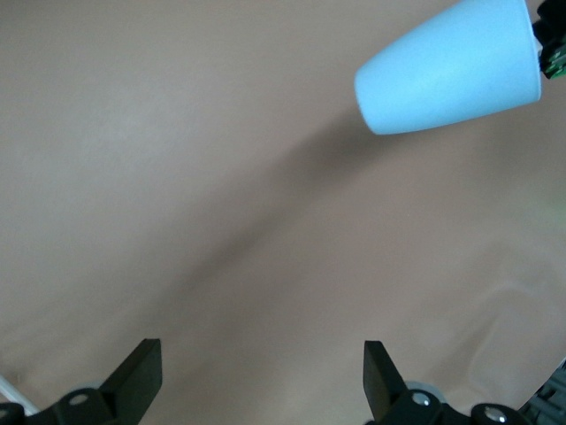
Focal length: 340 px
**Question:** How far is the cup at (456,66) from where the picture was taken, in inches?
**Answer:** The cup at (456,66) sits about 9.6in away.

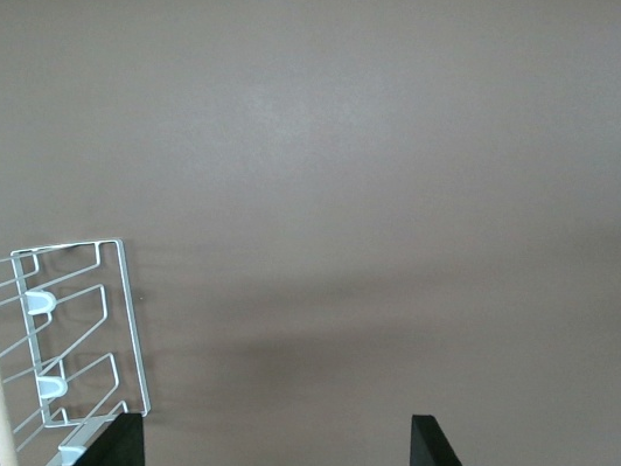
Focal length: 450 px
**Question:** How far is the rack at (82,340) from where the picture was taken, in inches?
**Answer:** The rack at (82,340) sits about 21.5in away.

